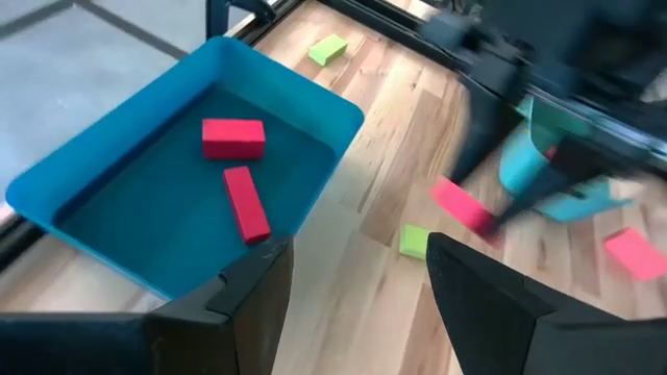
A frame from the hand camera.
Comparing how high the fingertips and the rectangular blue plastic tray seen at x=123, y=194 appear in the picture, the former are lower.
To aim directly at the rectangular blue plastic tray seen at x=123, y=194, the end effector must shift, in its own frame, down.
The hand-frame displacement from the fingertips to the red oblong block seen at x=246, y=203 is 0.095 m left, 0.065 m down and 0.198 m forward.
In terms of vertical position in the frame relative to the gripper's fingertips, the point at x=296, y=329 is further down.
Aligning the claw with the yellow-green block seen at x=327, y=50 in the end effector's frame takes 0.023 m left and 0.080 m up.
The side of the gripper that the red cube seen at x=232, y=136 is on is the left.
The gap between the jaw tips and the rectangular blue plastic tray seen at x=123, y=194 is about 0.284 m.
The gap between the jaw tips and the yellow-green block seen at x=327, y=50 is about 0.438 m.
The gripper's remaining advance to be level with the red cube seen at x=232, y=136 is 0.237 m.
